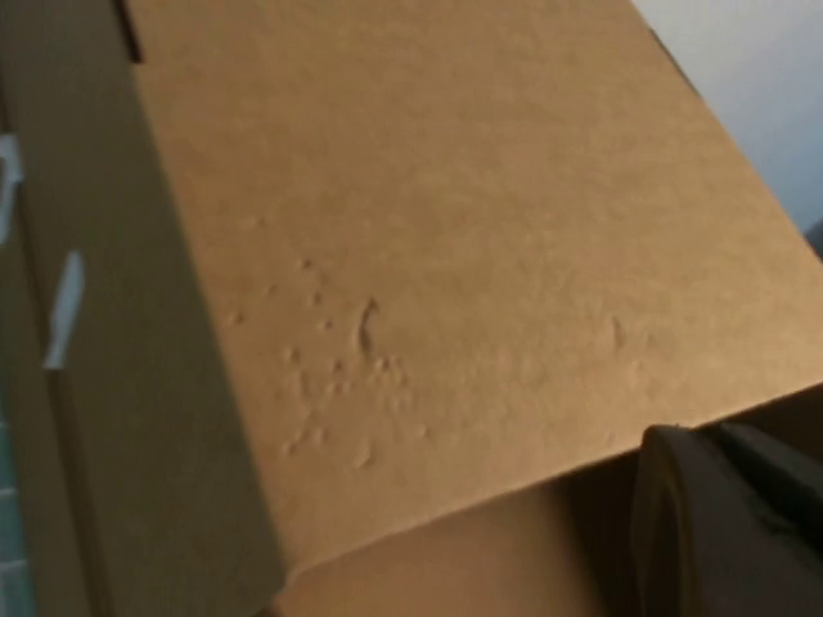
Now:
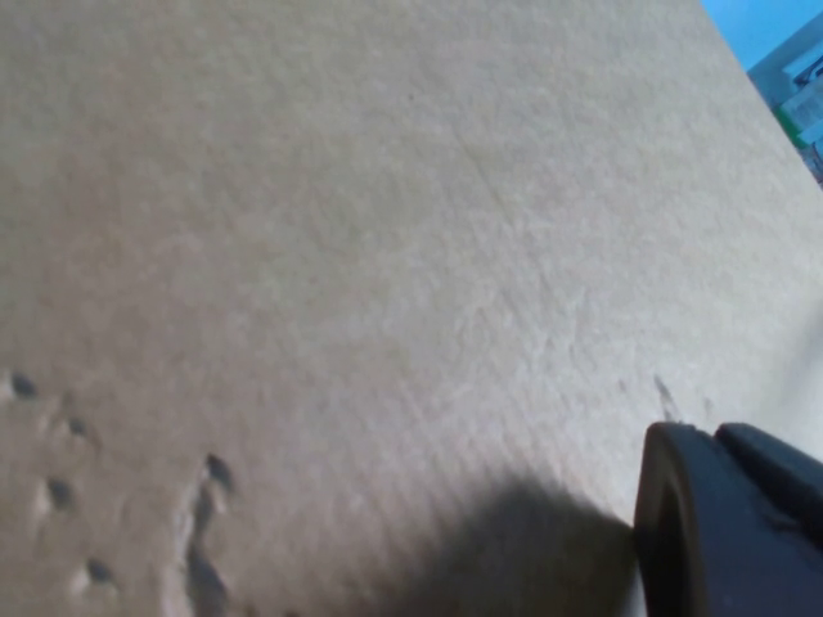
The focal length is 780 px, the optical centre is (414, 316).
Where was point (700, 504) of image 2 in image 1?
on the gripper
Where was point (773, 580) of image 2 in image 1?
on the gripper
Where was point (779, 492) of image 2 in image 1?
on the gripper
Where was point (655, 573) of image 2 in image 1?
on the gripper
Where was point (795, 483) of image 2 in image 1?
on the gripper
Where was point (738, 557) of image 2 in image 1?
on the gripper
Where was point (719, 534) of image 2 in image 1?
on the gripper
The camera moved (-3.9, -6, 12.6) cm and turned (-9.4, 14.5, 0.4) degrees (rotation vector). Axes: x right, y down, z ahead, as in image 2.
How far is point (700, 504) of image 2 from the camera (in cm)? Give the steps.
In image 1: it moves with the camera, so can't triangulate
Depth ≈ 9.1 cm
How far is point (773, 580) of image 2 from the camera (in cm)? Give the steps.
In image 1: it moves with the camera, so can't triangulate
Depth ≈ 7.7 cm
